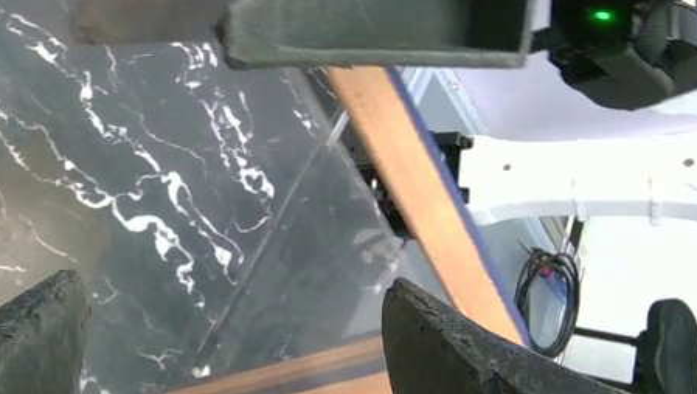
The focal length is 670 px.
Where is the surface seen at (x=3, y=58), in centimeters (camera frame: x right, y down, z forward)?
(-22.8, -9.3, 41.6)

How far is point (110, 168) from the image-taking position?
1.551 feet

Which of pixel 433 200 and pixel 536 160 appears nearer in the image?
pixel 433 200

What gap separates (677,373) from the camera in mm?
2095

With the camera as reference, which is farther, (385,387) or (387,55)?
(385,387)

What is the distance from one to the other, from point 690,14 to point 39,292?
0.278 m

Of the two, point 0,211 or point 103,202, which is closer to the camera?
point 0,211

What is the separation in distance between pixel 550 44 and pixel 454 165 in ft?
0.885

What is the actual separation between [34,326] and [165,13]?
11.9 centimetres

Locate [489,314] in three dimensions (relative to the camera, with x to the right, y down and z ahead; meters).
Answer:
(0.044, 0.037, 0.222)

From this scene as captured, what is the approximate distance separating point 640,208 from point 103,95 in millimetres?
396

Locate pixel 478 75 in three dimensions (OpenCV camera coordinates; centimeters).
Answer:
(16.0, -15.4, 88.6)

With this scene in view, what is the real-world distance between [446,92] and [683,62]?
1.850 feet

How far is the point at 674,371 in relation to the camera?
2096 mm

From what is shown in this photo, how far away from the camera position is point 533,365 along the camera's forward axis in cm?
9.6

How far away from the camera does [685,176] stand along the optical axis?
1.636 ft

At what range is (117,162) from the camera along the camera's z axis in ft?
1.569

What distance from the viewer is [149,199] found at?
49.8cm

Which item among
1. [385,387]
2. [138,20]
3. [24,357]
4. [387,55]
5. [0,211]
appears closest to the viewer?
[24,357]

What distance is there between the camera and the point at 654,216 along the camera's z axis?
1.688 ft

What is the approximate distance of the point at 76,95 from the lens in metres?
0.456

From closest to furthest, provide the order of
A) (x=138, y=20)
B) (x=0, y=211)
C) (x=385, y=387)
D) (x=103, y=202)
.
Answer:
(x=138, y=20)
(x=385, y=387)
(x=0, y=211)
(x=103, y=202)

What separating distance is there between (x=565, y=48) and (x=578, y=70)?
1.3 centimetres
